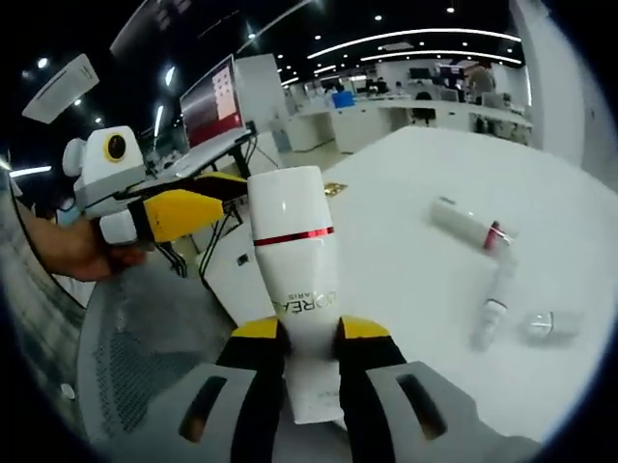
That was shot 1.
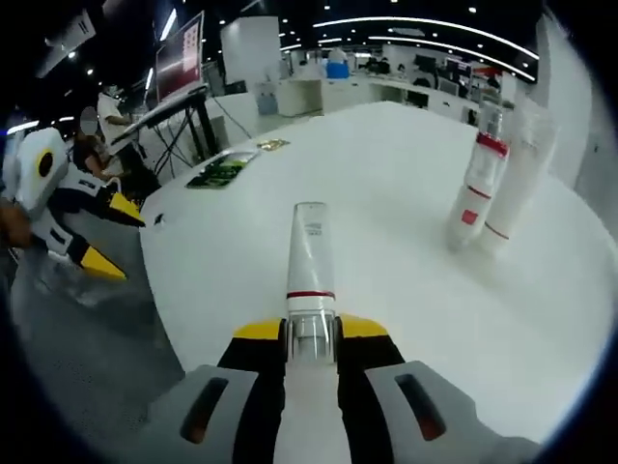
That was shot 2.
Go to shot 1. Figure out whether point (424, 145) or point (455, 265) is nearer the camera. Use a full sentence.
Weighing point (455, 265) against point (424, 145) for camera distance, the nearer is point (455, 265).
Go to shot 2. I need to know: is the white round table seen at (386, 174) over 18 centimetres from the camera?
Yes.
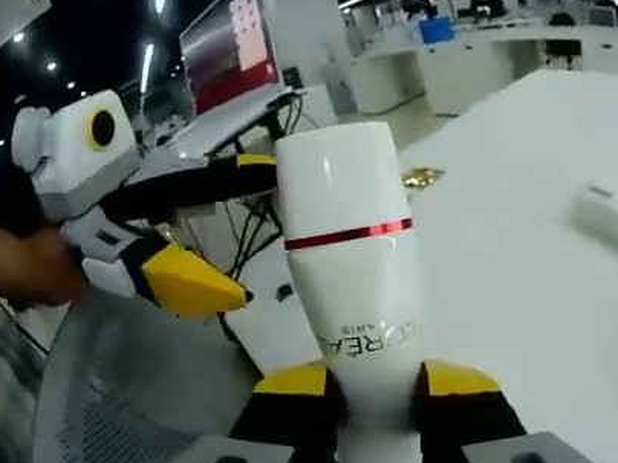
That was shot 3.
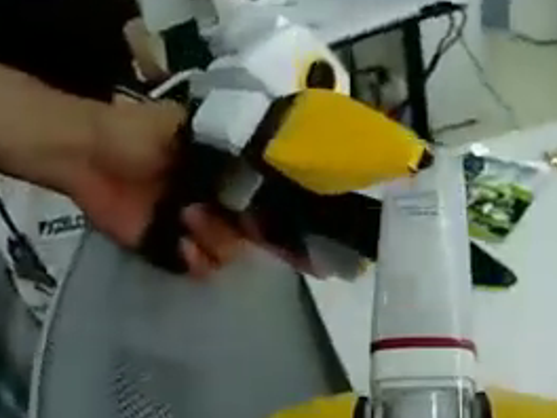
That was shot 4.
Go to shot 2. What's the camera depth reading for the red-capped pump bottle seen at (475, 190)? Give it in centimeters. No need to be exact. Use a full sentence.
The red-capped pump bottle seen at (475, 190) sits 14 centimetres from the camera.
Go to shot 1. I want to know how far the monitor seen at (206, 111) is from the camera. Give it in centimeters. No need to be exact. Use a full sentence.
From the lens, the monitor seen at (206, 111) is about 50 centimetres away.
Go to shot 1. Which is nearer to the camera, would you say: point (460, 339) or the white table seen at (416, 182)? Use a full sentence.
Of point (460, 339) and the white table seen at (416, 182), the one in front from the camera's view is point (460, 339).
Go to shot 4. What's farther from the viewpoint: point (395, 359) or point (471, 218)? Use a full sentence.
Of the two, point (395, 359) and point (471, 218), the farther is point (471, 218).
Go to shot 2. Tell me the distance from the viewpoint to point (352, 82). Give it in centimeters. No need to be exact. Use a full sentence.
The camera's distance to point (352, 82) comes out to 213 centimetres.
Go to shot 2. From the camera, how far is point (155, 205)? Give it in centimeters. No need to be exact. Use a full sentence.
Looking through the camera, point (155, 205) is about 33 centimetres away.
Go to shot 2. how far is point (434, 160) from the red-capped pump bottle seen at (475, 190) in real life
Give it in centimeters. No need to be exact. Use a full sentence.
Measured point to point, the red-capped pump bottle seen at (475, 190) and point (434, 160) are 26 centimetres apart.
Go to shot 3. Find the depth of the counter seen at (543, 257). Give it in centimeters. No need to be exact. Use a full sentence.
By my estimate, the counter seen at (543, 257) is 26 centimetres from the camera.
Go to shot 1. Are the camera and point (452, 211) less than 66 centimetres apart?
Yes.
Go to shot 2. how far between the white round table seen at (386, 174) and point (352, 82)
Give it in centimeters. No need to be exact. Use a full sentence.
Taking depth into account, the white round table seen at (386, 174) and point (352, 82) are 258 centimetres apart.
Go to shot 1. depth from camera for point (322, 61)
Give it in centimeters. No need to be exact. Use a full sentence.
By my estimate, point (322, 61) is 454 centimetres from the camera.
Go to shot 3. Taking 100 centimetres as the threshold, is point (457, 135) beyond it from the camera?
No.
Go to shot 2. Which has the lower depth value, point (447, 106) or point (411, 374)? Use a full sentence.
Checking point (447, 106) against point (411, 374), the one with less depth is point (411, 374).
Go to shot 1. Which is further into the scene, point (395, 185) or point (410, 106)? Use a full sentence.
As for point (395, 185) and point (410, 106), the farther away is point (410, 106).
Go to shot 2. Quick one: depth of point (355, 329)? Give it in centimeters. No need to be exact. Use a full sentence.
The camera's distance to point (355, 329) comes out to 9 centimetres.
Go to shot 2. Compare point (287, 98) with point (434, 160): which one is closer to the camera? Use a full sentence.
Of point (287, 98) and point (434, 160), the camera is closer to point (434, 160).
